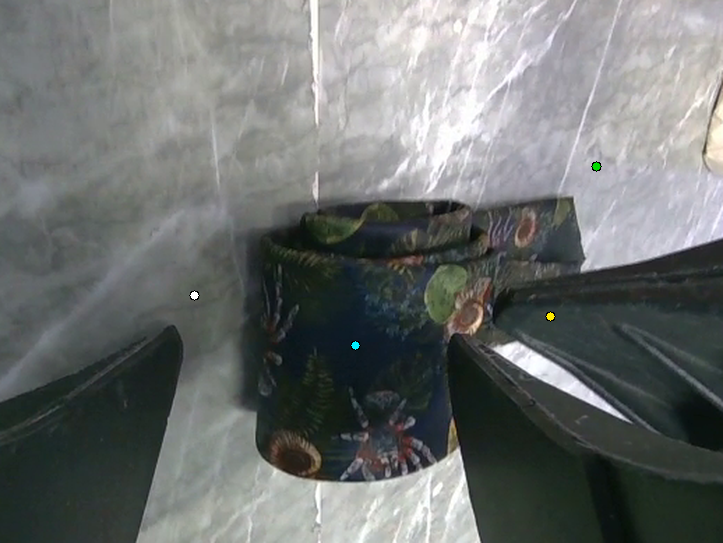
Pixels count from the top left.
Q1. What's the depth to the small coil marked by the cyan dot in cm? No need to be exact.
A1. Approximately 14 cm.

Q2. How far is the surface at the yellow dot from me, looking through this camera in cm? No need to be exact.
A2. Approximately 17 cm.

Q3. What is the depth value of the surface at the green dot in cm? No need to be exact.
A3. Approximately 32 cm.

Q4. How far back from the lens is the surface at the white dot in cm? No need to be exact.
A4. Approximately 15 cm.

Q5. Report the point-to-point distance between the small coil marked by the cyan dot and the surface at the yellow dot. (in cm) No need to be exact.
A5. Approximately 7 cm.

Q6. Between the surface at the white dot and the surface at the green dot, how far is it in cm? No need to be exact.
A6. Approximately 26 cm.

